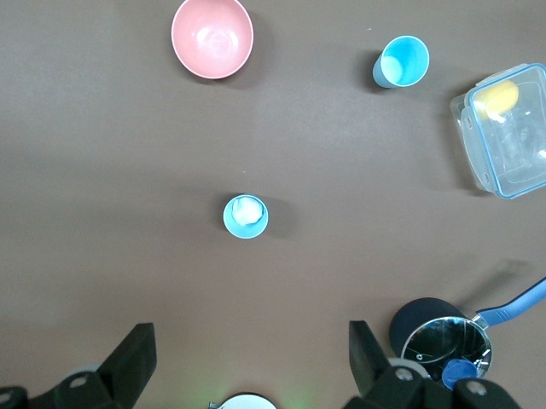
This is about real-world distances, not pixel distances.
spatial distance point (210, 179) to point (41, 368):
578 millimeters
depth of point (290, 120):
618 millimeters
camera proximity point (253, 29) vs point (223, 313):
Point (253, 29)
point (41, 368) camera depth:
728 millimeters
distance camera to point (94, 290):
690 millimeters
